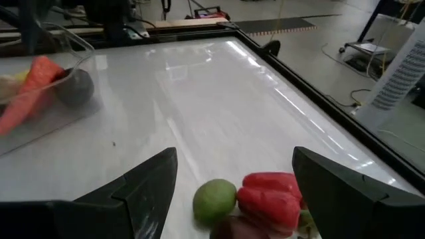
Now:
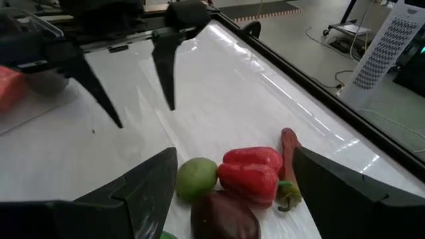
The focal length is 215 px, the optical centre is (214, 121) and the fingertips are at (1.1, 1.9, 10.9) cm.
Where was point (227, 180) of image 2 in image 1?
[247, 206]
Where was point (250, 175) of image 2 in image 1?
[272, 203]
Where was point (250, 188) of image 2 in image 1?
[272, 216]
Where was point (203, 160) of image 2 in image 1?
[222, 182]
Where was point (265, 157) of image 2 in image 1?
[288, 184]
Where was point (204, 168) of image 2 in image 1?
[223, 191]
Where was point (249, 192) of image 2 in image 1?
[270, 220]
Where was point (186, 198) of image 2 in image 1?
[205, 221]
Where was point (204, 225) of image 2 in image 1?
out of view
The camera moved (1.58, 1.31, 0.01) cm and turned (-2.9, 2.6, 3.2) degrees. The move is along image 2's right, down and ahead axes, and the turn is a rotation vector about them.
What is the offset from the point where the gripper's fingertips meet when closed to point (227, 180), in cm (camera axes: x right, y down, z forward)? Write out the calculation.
Match in image 1: (247, 206)
Lens distortion: small
Corrected for the turn = (247, 206) rotated by (2.9, -2.6, -3.2) degrees = (241, 192)
Parallax in x = 241 − 227 = 14 px
Pixels from centre = 241 − 214 = 27 px
Depth = (focal length × move right − pixels from centre × move ahead) ÷ parallax = (215 × 1.58 − 27 × 0.01) ÷ 14 = (339.7 − 0.27) ÷ 14 = 339.43 ÷ 14 = 24.2 cm
Right of the camera = (x − centre x) × depth ÷ focal length = (227 − 214) × 24.2 ÷ 215 = 1.5 cm
Down from the camera = (y − centre y) × depth ÷ focal length = (180 − 121) × 24.2 ÷ 215 = 6.6 cm
From the fingertips = (right, down, depth) − fingertips = (1.5, 6.6, 24.2) − (1.1, 1.9, 10.9) = (0.4, 4.7, 13.3) cm
If I closed now, would that point be between the fingertips? no
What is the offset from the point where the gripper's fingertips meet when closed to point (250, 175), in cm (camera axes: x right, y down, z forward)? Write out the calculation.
Match in image 1: (272, 203)
Lens distortion: small
Corrected for the turn = (272, 203) rotated by (2.9, -2.6, -3.2) degrees = (265, 187)
Parallax in x = 265 − 250 = 15 px
Pixels from centre = 265 − 214 = 51 px
Depth = (focal length × move right − pixels from centre × move ahead) ÷ parallax = (215 × 1.58 − 51 × 0.01) ÷ 15 = (339.7 − 0.51) ÷ 15 = 339.19 ÷ 15 = 22.6 cm
Right of the camera = (x − centre x) × depth ÷ focal length = (250 − 214) × 22.6 ÷ 215 = 3.8 cm
Down from the camera = (y − centre y) × depth ÷ focal length = (175 − 121) × 22.6 ÷ 215 = 5.7 cm
From the fingertips = (right, down, depth) − fingertips = (3.8, 5.7, 22.6) − (1.1, 1.9, 10.9) = (2.7, 3.8, 11.7) cm
If I closed now, would that point be between the fingertips? no
